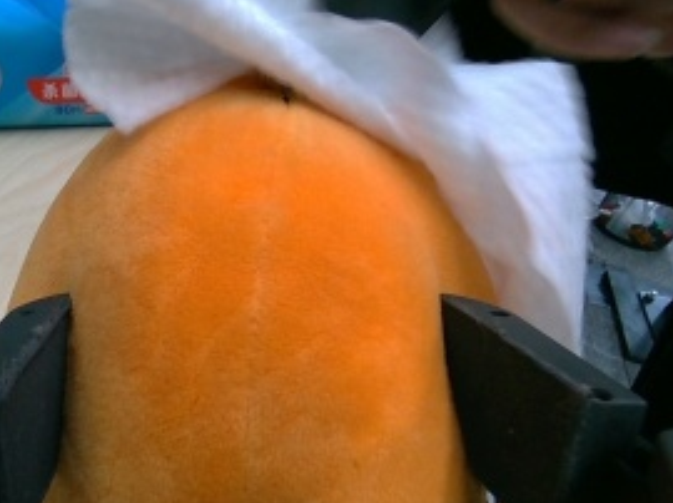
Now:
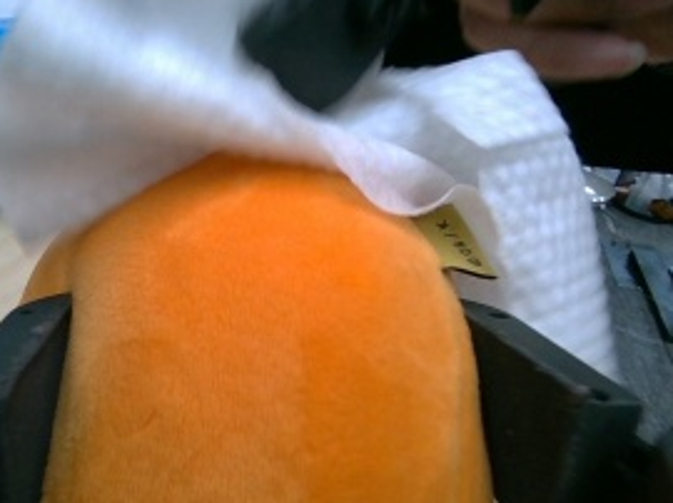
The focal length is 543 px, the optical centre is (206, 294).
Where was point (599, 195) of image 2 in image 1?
[588, 212]
